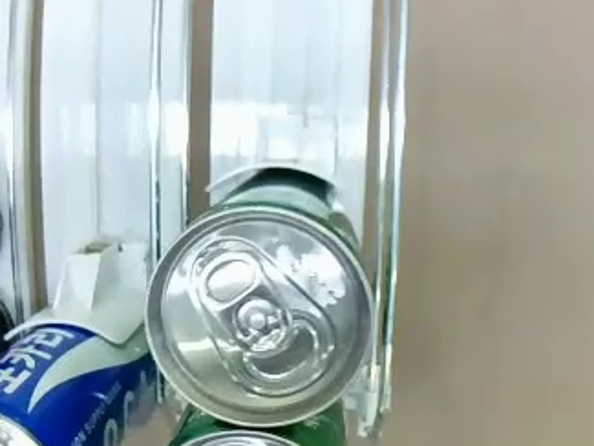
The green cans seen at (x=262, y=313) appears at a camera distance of 14.3 cm.
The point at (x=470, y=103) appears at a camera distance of 27.3 cm.
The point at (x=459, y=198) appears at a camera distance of 27.9 cm.
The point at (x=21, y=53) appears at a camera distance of 27.0 cm.
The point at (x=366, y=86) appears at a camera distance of 26.9 cm.
